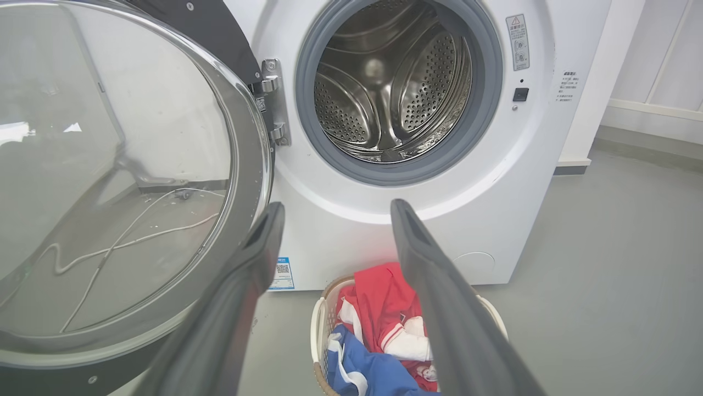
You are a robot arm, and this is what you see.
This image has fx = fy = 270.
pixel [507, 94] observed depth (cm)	44
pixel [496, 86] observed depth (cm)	44
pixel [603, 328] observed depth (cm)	57
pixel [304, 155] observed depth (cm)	50
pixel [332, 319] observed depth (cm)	52
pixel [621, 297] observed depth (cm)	63
